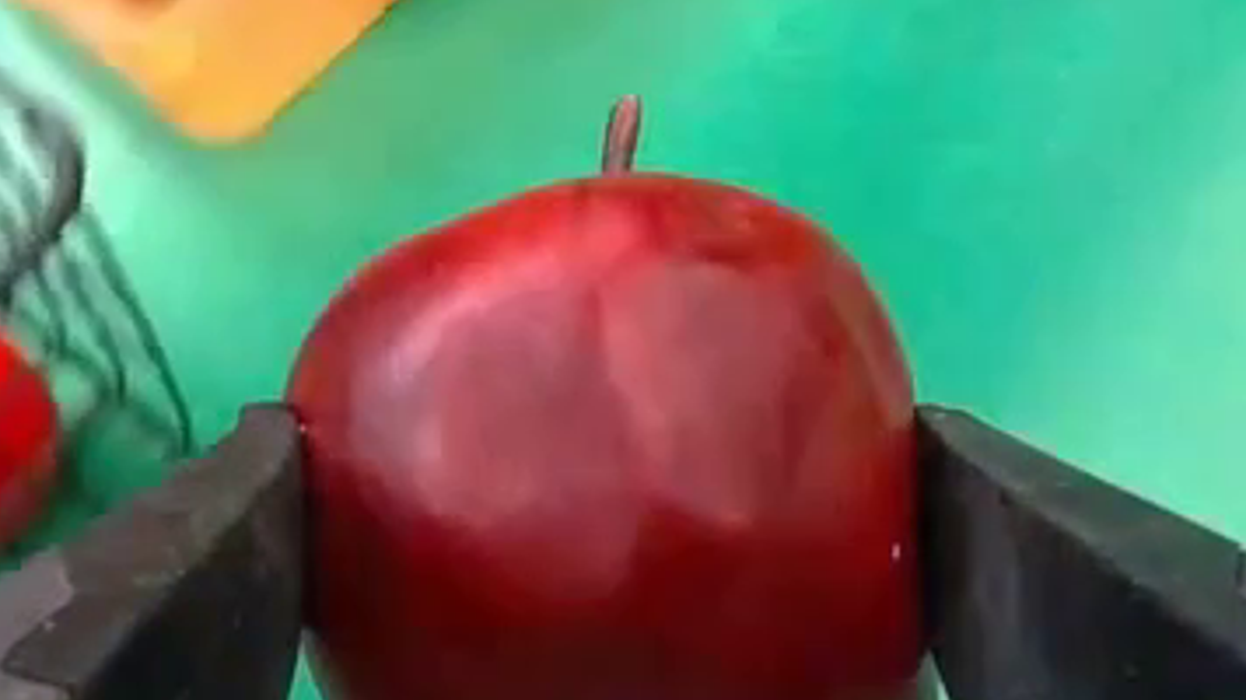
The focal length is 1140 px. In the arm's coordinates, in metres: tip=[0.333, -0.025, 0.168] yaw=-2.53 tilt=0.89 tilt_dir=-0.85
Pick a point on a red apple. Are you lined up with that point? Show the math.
Red apple: pixel (610, 509)
Going straight down, the gripper lands at: (611, 457)
Gap right in the picture: about 0.001 m
Gap up in the picture: about -0.011 m
Picture right, in the arm's axes = (cos(yaw), sin(yaw)) = (cos(-2.53), sin(-2.53)) = (-0.819, -0.574)
Picture up, in the arm's axes = (-sin(yaw), cos(yaw)) = (0.574, -0.819)
Move = gap right * picture right + gap up * picture up = 0.001 * (-0.819, -0.574) + (-0.011) * (0.574, -0.819) = (-0.007, 0.008) m
New position = tip + move = (0.333, -0.025) + (-0.007, 0.008) = (0.326, -0.017) m
Distance to move = sqrt((-0.007)^2 + 0.008^2) = 0.011 m
Lined up (within 0.02 m)? 0.011 < 0.02, so yes
